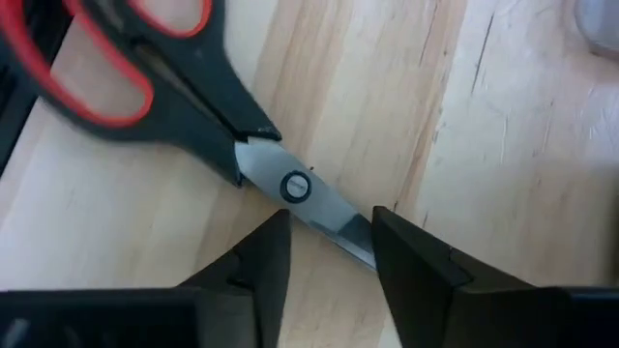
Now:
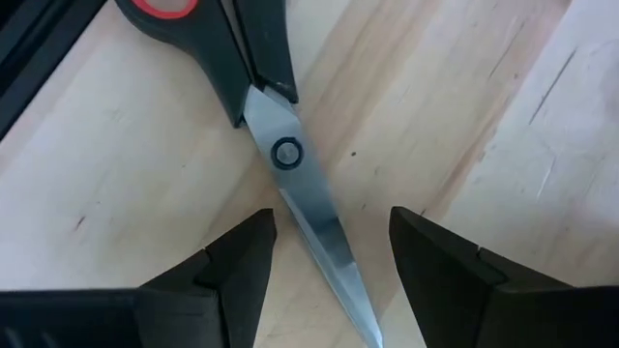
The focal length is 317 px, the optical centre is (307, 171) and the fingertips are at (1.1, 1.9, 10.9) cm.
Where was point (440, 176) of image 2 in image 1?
[402, 166]
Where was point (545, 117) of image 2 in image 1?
[485, 82]
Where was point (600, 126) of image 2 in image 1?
[538, 76]
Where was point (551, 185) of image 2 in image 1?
[511, 144]
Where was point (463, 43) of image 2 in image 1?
[386, 37]
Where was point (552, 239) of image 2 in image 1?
[528, 194]
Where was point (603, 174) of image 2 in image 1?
[557, 119]
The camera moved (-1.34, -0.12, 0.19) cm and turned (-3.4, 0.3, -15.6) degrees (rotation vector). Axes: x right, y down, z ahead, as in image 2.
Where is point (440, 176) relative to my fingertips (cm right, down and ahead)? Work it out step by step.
In image 1: (402, 166)
Lens distortion: small
Corrected for the turn = (402, 166) rotated by (3.4, -0.3, 15.6) degrees = (401, 173)
Disparity in x = 401 − 440 = -39 px
Pixels from centre = 401 − 307 = 94 px
Depth = (focal length × move right − pixels from centre × move ahead) / disparity = (317 × (-1.34) − 94 × 0.19) / (-39) = (-424.78 − 17.86) / (-39) = -442.64 / (-39) = 11.3 cm
Right of the camera = (x − centre x) × depth / focal length = (440 − 307) × 11.3 / 317 = 4.7 cm
Down from the camera = (y − centre y) × depth / focal length = (176 − 171) × 11.3 / 317 = 0.2 cm
From the fingertips = (right, down, depth) − fingertips = (4.7, 0.2, 11.3) − (1.1, 1.9, 10.9) = (3.6, -1.7, 0.4) cm
Between the fingers? maybe
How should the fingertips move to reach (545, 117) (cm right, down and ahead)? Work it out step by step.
In image 1: (485, 82)
Lens distortion: small
Corrected for the turn = (485, 82) rotated by (3.4, -0.3, 15.6) degrees = (505, 114)
Disparity in x = 505 − 545 = -40 px
Pixels from centre = 505 − 307 = 198 px
Depth = (focal length × move right − pixels from centre × move ahead) / disparity = (317 × (-1.34) − 198 × 0.19) / (-40) = (-424.78 − 37.62) / (-40) = -462.4 / (-40) = 11.6 cm
Right of the camera ≈ 8.9 cm
Down from the camera ≈ -2.0 cm
From the fingertips = (right, down, depth) − fingertips = (8.9, -2.0, 11.6) − (1.1, 1.9, 10.9) = (7.8, -3.9, 0.7) cm
Between the fingers? no
